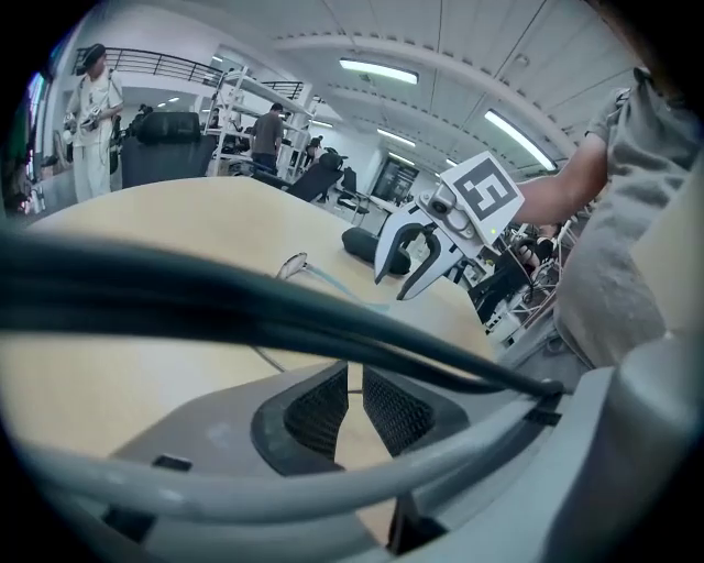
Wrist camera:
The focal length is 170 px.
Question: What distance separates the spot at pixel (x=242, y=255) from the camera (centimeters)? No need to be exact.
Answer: Roughly 22 centimeters.

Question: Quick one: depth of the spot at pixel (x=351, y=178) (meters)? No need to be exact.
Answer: Roughly 2.65 meters.

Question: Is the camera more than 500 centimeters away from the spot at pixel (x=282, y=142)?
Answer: No.

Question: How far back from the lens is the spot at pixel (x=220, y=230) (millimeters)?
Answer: Roughly 243 millimeters.

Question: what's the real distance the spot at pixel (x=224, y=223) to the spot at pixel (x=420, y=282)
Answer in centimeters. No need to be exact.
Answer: Roughly 36 centimeters.

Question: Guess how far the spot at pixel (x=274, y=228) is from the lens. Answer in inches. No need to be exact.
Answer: Roughly 13 inches.

